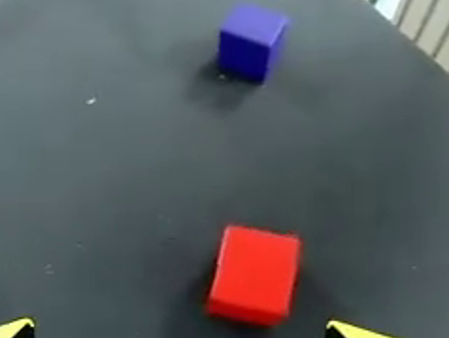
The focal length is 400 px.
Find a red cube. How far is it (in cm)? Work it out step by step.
Position in the image: (259, 259)
Edge pixels: (217, 269), (293, 283)
Span in the image = √((293 - 217)² + (283 - 269)²) = 77 px
Actual span ≈ 3.0 cm
Distance from the camera = focal length × actual span / span in the image = 400 × 3.0 / 77 = 15.6 cm
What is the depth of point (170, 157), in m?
0.204
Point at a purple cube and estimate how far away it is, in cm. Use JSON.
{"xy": [249, 36], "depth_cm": 20.2}
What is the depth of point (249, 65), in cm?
21.7
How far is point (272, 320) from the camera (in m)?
0.147
